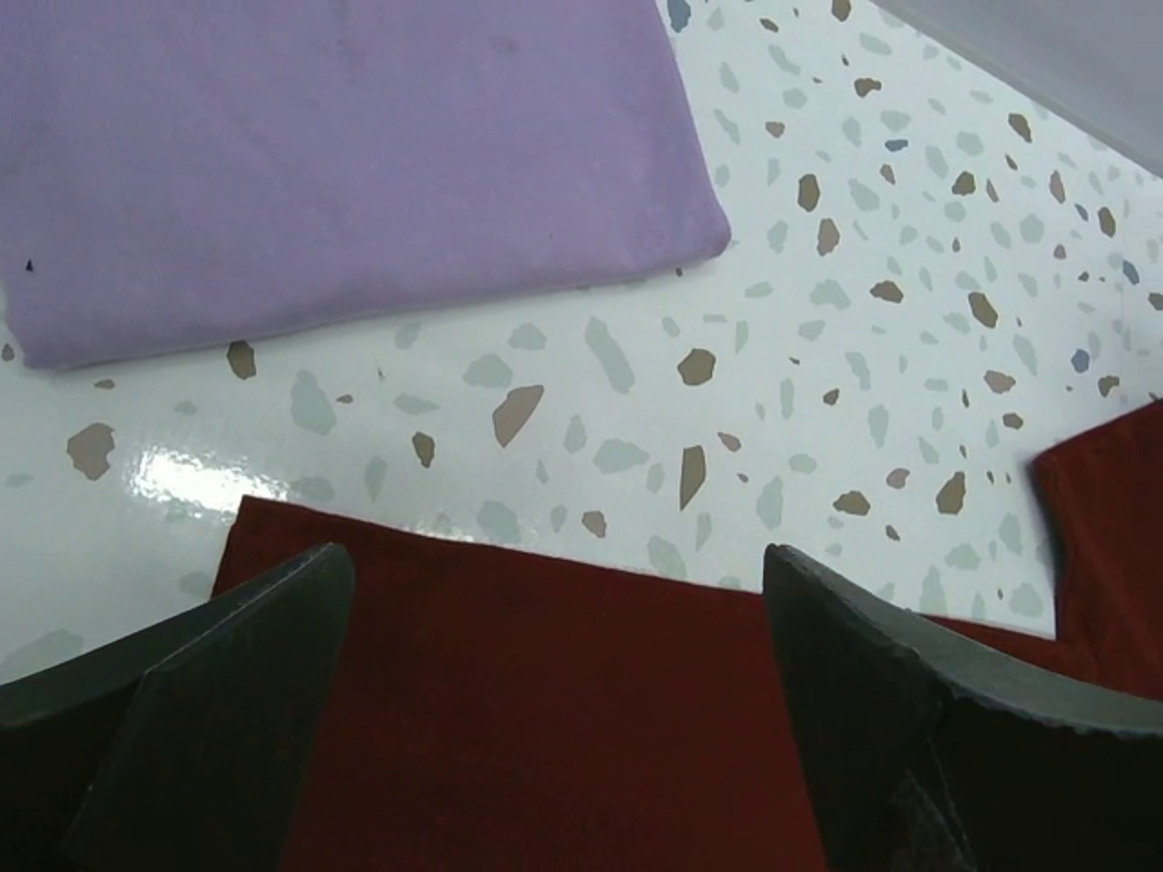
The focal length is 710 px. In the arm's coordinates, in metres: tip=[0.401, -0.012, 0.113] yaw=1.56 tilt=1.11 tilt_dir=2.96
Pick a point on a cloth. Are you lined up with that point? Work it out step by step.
Cloth: at (228, 171)
Where the gripper would land if lowered vertically: (468, 579)
Error right in the image ≈ -0.086 m
Error up in the image ≈ 0.122 m
Image right, in the arm's axes = (cos(yaw), sin(yaw)) = (cos(1.56), sin(1.56)) = (0.011, 1.000)
Image up, in the arm's axes = (-sin(yaw), cos(yaw)) = (-1.000, 0.011)
Move = error right × image right + error up × image up = -0.086 × (0.011, 1.000) + 0.122 × (-1.000, 0.011) = (-0.123, -0.085) m
Goal = tip + move = (0.401, -0.012) + (-0.123, -0.085) = (0.278, -0.097) m
Distance to move = √((-0.123)² + (-0.085)²) = 0.150 m
Lined up (within 0.02 m)? 0.150 ≥ 0.02, so no
